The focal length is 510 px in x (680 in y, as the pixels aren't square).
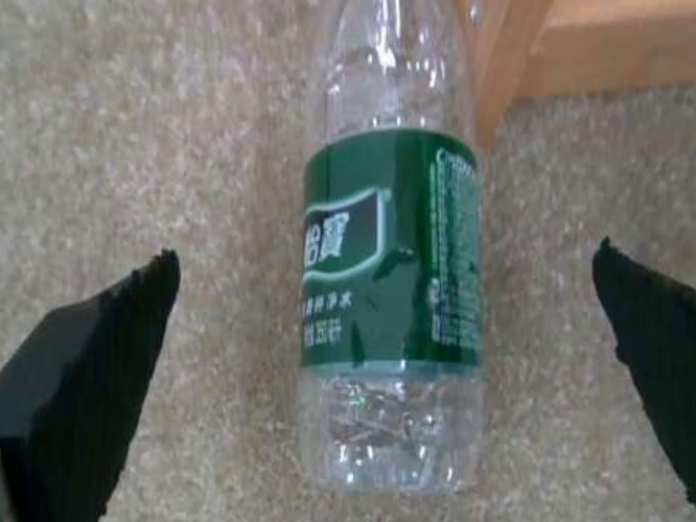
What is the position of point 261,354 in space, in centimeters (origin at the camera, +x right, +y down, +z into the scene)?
(-3.8, 3.1, 22.1)

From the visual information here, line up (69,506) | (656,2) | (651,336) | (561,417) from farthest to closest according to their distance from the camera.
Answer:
1. (561,417)
2. (656,2)
3. (651,336)
4. (69,506)

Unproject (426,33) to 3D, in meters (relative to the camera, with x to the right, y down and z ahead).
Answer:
(0.029, -0.062, 0.187)

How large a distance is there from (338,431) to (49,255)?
156mm

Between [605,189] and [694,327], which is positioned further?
[605,189]

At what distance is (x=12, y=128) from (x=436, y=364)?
21.6cm

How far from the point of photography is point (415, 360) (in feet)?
0.516

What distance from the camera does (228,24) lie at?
0.241 m

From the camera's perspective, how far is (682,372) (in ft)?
0.309

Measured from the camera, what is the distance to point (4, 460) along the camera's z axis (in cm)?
7.0

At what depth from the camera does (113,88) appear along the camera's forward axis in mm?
240

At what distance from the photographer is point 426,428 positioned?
0.160 meters

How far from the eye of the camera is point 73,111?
239mm

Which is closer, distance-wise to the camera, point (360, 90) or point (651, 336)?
point (651, 336)

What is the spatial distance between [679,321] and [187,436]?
0.187m

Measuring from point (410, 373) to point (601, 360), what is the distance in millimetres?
104

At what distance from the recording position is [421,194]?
0.163 meters
